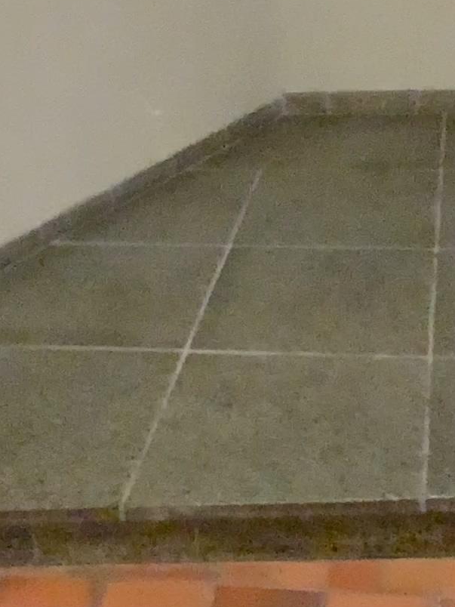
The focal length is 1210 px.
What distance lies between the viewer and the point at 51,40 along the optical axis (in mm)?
3163

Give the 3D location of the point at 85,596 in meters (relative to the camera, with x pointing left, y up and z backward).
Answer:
(0.26, -0.53, -2.20)

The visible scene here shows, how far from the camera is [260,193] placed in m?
3.53

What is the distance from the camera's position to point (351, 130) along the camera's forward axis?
12.9 feet

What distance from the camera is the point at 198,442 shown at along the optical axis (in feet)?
7.75

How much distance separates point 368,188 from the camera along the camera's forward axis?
11.5ft

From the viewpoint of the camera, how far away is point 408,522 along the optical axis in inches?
86.5

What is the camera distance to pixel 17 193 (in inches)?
125

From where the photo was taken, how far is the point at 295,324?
2777mm

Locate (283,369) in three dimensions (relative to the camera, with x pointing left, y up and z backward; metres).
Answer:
(-0.12, -0.14, -2.59)

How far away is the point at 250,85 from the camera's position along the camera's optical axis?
4.05 meters
